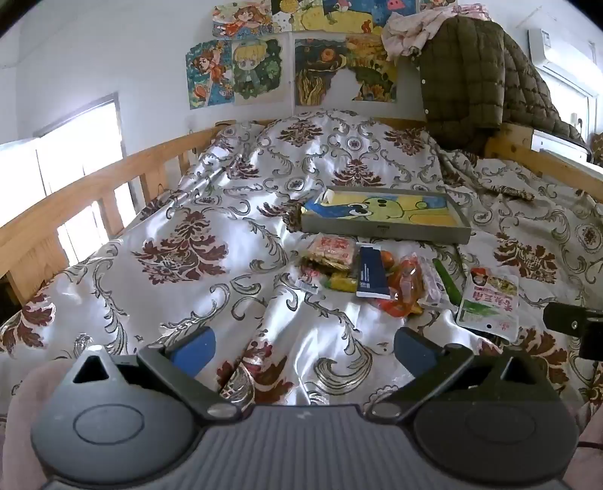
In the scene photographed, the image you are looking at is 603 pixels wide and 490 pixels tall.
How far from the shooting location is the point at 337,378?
26.2 centimetres

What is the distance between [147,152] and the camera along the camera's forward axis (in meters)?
0.591

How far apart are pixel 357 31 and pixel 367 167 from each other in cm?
86.1

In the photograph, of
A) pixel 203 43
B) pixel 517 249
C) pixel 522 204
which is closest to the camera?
pixel 517 249

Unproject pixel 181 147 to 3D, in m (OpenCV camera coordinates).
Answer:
(-0.407, -0.371, 0.797)

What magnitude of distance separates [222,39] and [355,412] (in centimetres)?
158.2

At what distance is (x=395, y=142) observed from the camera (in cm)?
91.4

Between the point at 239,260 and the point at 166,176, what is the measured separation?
1.513 ft

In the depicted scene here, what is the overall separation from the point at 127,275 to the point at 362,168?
0.755 metres

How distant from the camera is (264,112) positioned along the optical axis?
1.266 meters

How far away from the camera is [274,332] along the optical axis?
30.0cm

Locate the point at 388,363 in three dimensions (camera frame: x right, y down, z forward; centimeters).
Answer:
(8.8, 10.8, 27.2)

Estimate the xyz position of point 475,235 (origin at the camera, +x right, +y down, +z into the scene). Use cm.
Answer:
(37.2, -5.6, 52.6)

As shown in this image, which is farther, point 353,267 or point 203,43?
point 203,43

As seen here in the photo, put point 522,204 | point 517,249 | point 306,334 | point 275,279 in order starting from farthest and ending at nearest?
point 522,204 → point 517,249 → point 275,279 → point 306,334

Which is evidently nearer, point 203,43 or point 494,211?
point 494,211

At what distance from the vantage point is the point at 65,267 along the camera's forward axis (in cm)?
33.4

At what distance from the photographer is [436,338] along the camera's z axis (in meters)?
0.292

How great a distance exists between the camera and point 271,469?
0.041m

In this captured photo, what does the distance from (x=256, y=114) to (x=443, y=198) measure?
103.1 cm

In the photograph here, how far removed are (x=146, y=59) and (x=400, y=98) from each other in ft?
4.601

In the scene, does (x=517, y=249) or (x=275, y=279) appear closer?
(x=275, y=279)

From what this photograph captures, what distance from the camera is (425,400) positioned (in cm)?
6.0
